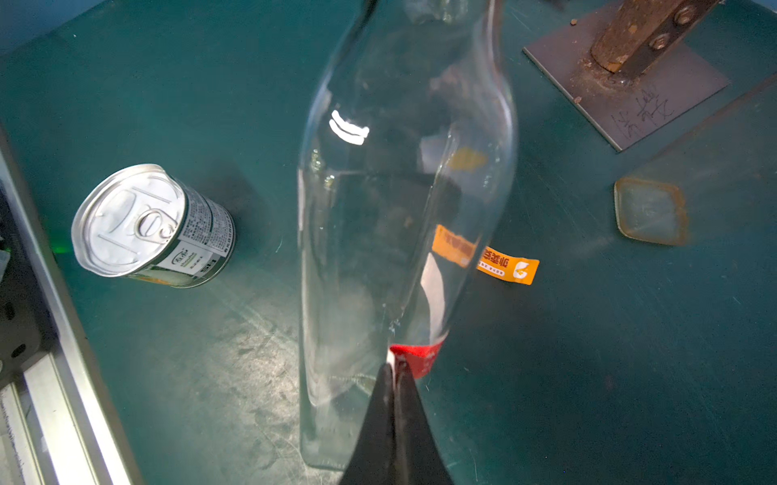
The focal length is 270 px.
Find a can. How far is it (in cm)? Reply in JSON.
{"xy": [168, 226], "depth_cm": 19.3}
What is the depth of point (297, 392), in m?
0.21
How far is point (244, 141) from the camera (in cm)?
28.6
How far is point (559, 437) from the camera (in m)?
0.19
